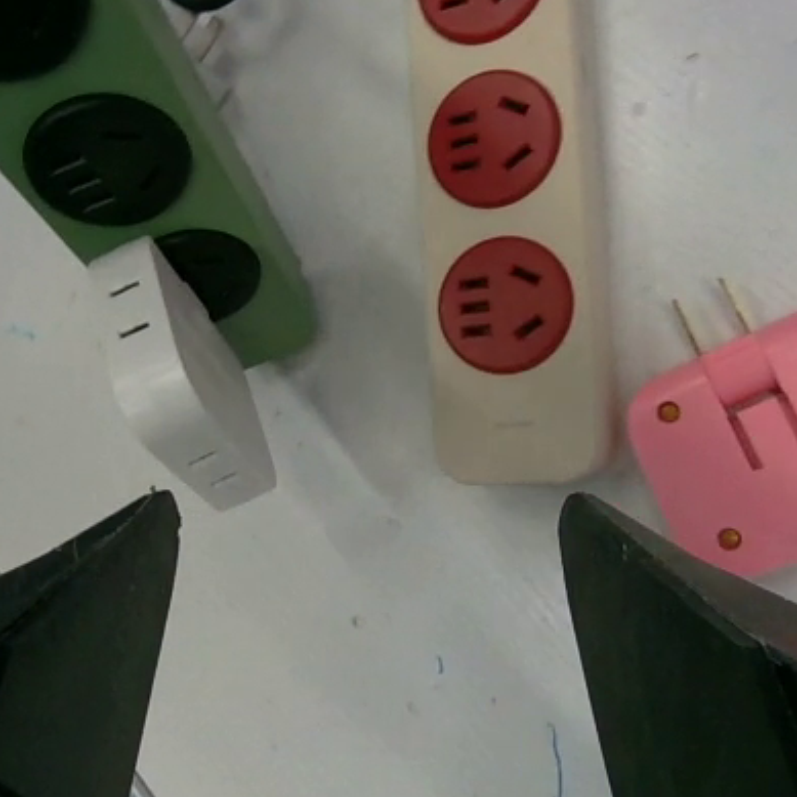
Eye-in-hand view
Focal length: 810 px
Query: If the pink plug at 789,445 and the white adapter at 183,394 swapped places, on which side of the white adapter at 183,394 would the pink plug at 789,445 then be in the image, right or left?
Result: left
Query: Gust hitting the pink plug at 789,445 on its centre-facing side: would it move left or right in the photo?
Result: right
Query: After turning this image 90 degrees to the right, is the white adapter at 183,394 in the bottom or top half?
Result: top
